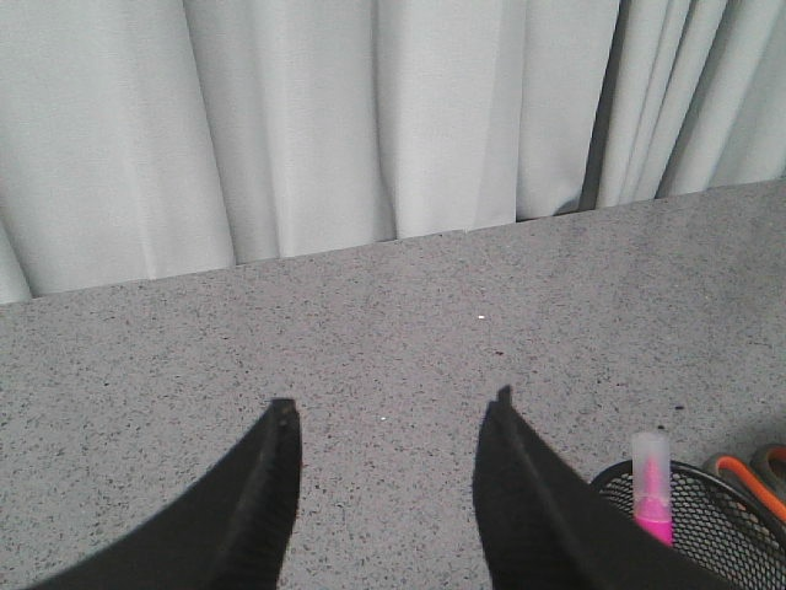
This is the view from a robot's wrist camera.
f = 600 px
the scissors at (763, 478) L-R distance from jaws:
Right 22.9 cm.
EE-frame vertical error the scissors at (763, 478):
Down 17.8 cm.
the scissors at (763, 478) offset from the fingertips along pointing direction:
20.5 cm.
